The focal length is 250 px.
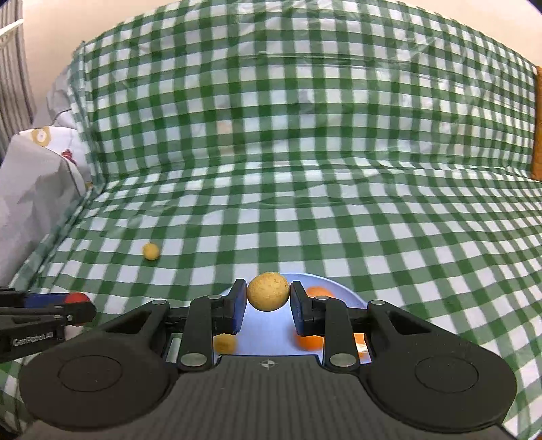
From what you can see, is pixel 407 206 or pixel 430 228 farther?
pixel 407 206

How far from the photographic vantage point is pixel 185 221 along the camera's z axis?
0.421 metres

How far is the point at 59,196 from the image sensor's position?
41.7 centimetres

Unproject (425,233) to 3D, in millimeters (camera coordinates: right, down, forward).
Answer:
(260, 10, 362)

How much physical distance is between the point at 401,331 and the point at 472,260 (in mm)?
364

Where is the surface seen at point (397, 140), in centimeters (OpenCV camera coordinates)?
(31.3, -21.2, 53.4)

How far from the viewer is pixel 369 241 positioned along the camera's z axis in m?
0.364

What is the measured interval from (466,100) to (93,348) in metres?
0.797

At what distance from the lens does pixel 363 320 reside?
88 mm

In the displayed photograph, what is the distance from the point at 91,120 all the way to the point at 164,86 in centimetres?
21.5

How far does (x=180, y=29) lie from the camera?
416mm

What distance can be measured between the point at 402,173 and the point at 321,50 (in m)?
0.322

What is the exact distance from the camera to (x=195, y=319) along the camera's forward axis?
7.9 cm

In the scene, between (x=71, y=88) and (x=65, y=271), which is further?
(x=71, y=88)

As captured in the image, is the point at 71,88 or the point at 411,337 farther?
the point at 71,88

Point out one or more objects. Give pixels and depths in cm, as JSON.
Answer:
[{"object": "yellow fruit", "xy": [268, 292], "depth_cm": 13.3}]

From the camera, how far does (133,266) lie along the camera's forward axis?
0.351 meters

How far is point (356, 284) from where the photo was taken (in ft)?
1.024
